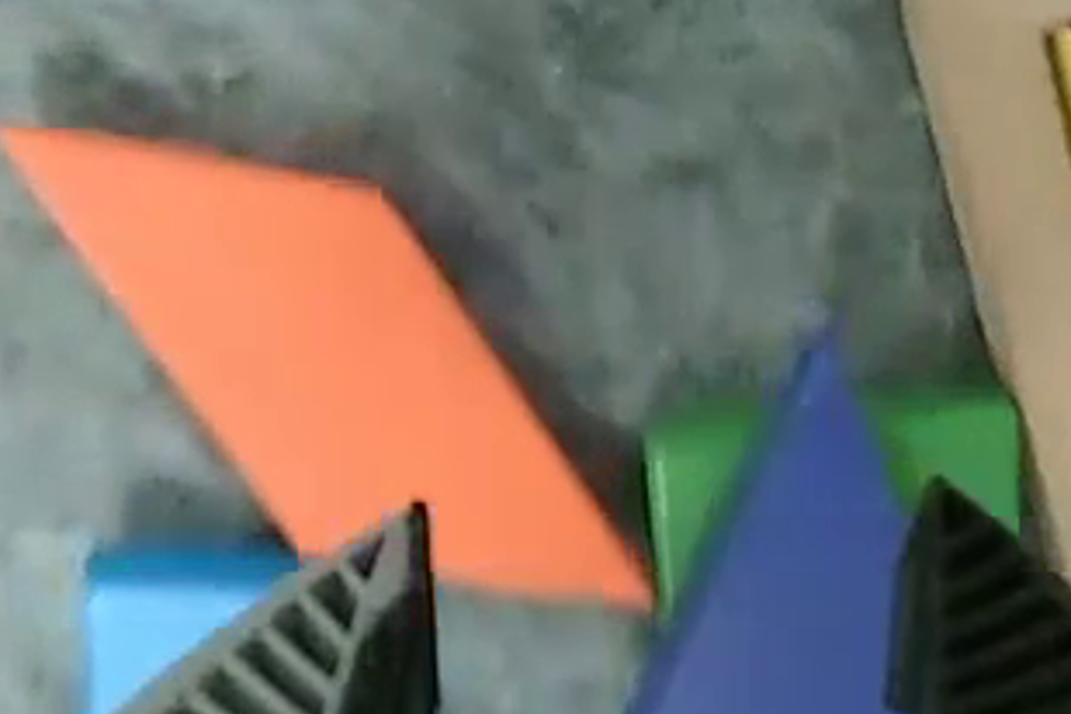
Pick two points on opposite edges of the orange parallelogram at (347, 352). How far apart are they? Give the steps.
Physical span: about 2.7 cm
Edges: (221, 445), (445, 281)
Span in pixels = sqrt((445 - 221)^2 + (445 - 281)^2) = 278 px
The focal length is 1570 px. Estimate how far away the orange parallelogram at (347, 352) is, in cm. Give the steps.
Depth = focal length * physical span / span in pixels = 1570 * 2.7 / 278 = 15.2 cm
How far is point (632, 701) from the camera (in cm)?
15.9
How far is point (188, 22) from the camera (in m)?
0.143
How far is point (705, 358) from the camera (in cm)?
15.3
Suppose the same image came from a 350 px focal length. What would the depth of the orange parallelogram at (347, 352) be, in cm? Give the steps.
Depth = focal length * physical span / span in pixels = 350 * 2.7 / 278 = 3.4 cm
